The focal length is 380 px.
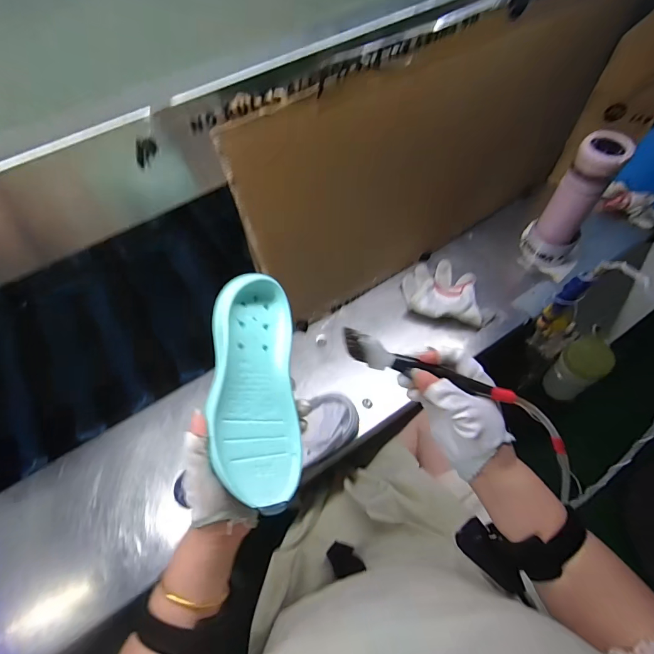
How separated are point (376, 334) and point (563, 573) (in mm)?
419

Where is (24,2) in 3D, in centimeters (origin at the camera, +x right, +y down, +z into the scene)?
(-42.0, -45.2, 52.9)

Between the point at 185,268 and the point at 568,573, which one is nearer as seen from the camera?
the point at 568,573

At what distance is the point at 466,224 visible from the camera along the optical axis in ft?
2.452

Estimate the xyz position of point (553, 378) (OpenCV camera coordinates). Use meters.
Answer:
(0.417, 0.094, 0.701)

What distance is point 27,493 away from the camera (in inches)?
22.18

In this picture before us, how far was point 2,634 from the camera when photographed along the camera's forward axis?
19.01 inches

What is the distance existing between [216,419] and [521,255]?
650mm

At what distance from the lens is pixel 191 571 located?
1.060 ft

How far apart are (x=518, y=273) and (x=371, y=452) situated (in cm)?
44.4

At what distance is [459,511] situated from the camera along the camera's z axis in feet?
1.651

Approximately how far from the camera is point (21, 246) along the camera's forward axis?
576 mm

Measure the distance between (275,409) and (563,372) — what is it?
0.565m

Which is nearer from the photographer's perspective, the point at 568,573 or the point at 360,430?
the point at 568,573

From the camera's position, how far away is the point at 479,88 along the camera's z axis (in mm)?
585

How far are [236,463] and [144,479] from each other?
12.38 inches

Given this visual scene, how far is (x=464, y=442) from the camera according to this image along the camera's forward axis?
34.5 cm

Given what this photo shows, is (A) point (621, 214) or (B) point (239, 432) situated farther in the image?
(A) point (621, 214)

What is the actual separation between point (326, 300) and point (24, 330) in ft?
1.952

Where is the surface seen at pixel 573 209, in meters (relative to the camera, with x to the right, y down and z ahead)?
(0.391, -0.187, 0.604)

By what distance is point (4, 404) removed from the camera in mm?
686

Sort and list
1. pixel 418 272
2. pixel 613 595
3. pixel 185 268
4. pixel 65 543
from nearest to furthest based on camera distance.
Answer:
pixel 613 595 < pixel 65 543 < pixel 418 272 < pixel 185 268

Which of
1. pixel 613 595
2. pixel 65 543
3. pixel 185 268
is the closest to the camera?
pixel 613 595
